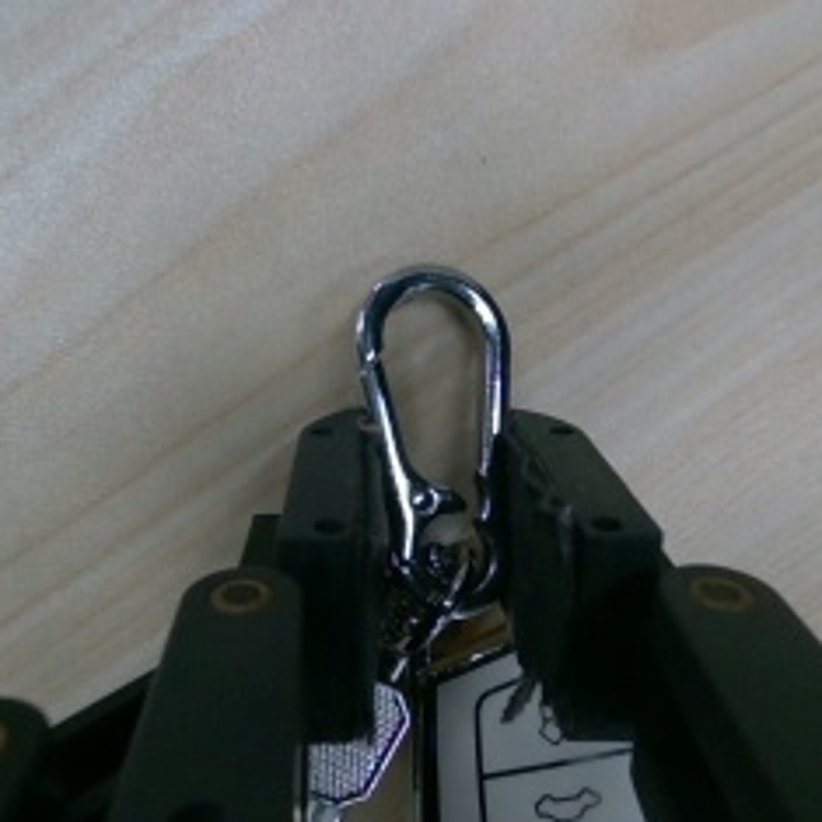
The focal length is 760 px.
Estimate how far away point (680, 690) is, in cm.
6.2
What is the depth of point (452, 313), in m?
0.105
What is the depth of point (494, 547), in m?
0.089
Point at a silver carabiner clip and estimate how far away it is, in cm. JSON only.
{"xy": [428, 498], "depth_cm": 9.0}
